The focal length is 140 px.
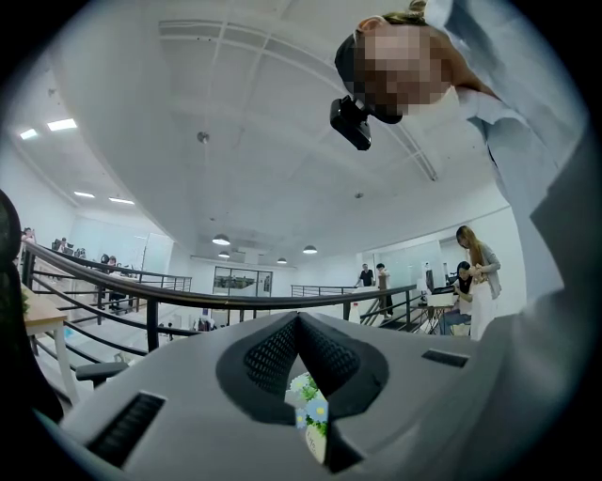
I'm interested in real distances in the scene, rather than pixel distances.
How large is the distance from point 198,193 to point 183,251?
2.86 m

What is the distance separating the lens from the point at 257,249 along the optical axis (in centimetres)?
656.1

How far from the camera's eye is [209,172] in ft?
9.35

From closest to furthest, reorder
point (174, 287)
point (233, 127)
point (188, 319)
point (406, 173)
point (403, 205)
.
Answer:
1. point (233, 127)
2. point (406, 173)
3. point (403, 205)
4. point (174, 287)
5. point (188, 319)

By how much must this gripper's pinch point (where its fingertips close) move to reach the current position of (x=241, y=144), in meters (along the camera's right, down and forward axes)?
(-1.141, -1.893, 2.179)

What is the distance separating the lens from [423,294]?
1.59 m

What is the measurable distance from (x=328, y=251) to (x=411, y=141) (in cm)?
442.5

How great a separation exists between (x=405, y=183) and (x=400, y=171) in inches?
22.25

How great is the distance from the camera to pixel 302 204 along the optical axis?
4.25m

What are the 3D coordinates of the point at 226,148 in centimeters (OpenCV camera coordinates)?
(-147.6, -181.7, 233.8)

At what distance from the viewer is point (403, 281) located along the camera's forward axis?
14.874 feet

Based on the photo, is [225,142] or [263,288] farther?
[263,288]

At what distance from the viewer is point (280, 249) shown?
7347mm

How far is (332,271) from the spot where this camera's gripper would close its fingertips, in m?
5.99

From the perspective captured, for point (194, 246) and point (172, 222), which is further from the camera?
point (194, 246)

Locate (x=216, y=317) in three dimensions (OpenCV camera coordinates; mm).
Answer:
(-4852, 4481, 6919)

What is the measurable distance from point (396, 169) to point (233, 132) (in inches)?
137.38

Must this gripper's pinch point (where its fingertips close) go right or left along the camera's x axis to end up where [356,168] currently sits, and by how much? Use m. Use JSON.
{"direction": "right", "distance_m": 1.257}

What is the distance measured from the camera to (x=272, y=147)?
2.44 meters

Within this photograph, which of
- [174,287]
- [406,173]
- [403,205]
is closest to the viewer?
[406,173]

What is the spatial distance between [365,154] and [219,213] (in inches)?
185.98

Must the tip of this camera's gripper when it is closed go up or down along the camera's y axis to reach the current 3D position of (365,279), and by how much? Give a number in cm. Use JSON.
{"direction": "down", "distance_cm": 132.2}

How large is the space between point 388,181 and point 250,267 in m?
6.75

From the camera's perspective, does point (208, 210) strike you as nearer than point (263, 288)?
Yes

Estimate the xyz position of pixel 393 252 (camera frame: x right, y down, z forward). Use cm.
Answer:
(370.6, 48.8, 504.5)

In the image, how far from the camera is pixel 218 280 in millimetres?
6295

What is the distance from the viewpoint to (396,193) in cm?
352.5
